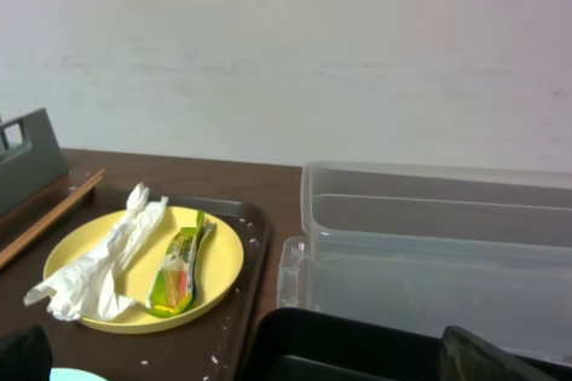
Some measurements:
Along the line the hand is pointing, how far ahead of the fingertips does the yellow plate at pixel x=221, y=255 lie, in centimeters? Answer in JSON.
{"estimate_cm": 26.8}

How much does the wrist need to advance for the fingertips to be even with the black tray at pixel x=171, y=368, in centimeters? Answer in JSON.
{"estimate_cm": 14.5}

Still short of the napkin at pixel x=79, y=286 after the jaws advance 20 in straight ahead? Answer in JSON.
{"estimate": false}

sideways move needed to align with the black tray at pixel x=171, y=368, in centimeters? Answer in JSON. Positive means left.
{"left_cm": 5.1}

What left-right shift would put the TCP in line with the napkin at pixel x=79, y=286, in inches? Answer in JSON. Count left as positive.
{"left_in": 5.0}

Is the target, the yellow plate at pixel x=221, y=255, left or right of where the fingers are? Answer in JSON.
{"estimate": "left"}

